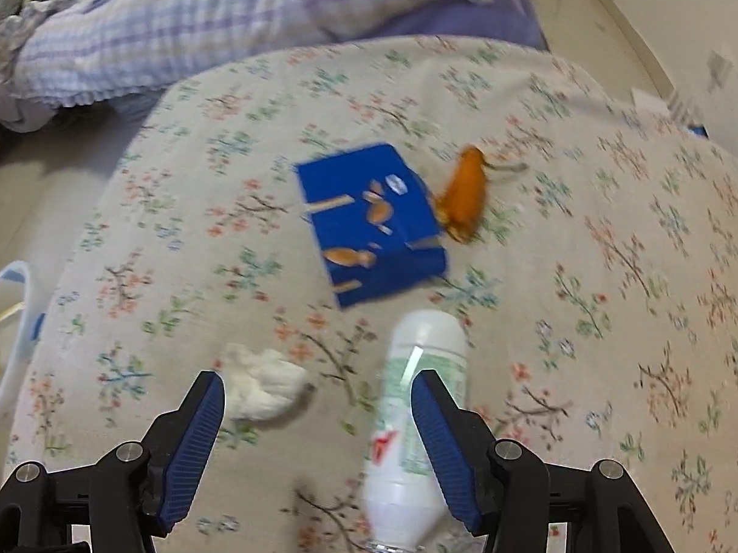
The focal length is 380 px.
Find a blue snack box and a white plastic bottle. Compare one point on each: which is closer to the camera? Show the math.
Blue snack box: at (372, 218), depth ~ 21.2 cm
White plastic bottle: at (402, 492), depth ~ 13.3 cm
Comparison: 13.3 < 21.2
Closer to the camera: white plastic bottle
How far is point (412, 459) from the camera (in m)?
0.139
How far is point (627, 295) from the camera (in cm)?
18.3
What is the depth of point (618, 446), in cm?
14.4
